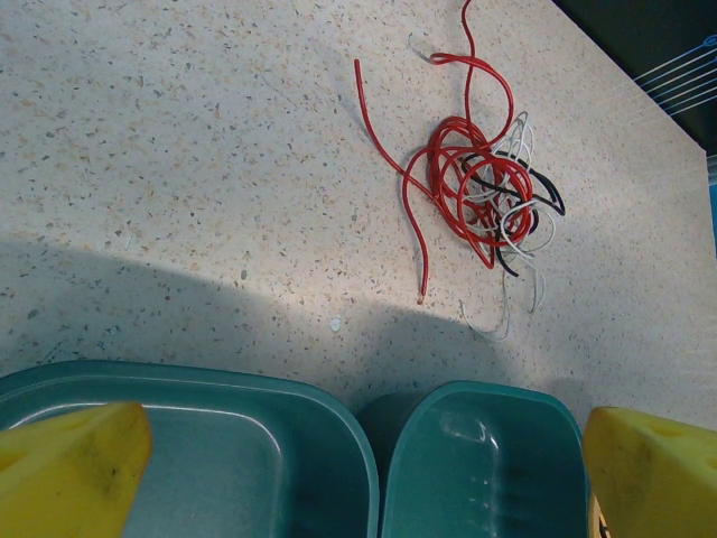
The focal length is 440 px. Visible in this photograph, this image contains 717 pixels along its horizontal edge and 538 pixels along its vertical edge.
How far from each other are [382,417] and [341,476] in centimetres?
4.2

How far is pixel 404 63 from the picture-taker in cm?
33.9

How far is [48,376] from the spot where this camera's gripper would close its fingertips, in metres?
0.10

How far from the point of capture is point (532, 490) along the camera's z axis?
11.68 inches

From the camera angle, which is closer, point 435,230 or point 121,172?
point 121,172

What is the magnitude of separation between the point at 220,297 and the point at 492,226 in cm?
22.5

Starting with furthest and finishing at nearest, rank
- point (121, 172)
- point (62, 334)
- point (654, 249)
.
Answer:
point (654, 249) → point (121, 172) → point (62, 334)

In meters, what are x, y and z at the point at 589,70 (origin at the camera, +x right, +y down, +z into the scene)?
(0.278, -0.238, 0.519)

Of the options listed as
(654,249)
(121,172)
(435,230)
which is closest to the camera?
(121,172)

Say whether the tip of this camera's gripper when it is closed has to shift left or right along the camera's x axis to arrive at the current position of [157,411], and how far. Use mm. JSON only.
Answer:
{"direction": "left", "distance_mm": 94}

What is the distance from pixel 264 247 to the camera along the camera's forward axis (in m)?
0.25

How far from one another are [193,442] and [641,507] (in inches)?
7.40

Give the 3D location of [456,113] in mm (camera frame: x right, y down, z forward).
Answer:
(82, -129, 364)

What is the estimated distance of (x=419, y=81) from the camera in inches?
13.56

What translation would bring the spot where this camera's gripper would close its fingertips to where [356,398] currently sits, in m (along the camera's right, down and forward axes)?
(-0.002, 0.045, 0.173)

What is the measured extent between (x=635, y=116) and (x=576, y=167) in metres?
0.20

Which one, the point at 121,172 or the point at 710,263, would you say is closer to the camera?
the point at 121,172

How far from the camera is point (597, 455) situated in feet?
0.29

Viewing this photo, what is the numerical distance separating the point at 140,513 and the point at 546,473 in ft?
0.81

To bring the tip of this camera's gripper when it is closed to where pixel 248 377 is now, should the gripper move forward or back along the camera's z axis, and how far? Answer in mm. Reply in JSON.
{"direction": "forward", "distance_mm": 72}

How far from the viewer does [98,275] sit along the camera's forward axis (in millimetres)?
200

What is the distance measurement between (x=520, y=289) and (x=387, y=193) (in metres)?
0.15

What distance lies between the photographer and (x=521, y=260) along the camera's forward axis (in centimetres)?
38.1

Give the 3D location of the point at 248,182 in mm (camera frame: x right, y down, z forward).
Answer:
(-63, -49, 249)

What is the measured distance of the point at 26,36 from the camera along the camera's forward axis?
0.20 meters

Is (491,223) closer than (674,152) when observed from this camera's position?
Yes

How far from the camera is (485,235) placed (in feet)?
1.16
